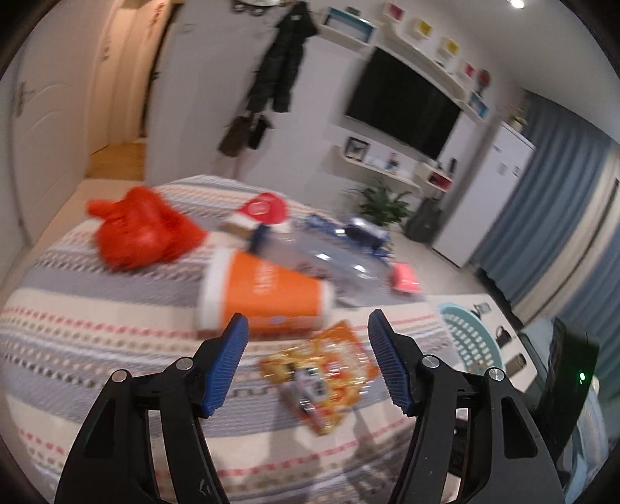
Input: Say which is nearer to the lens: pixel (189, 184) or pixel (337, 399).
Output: pixel (337, 399)
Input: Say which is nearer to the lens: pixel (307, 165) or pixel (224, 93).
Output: pixel (224, 93)
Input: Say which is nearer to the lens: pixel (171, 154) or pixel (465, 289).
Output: pixel (171, 154)
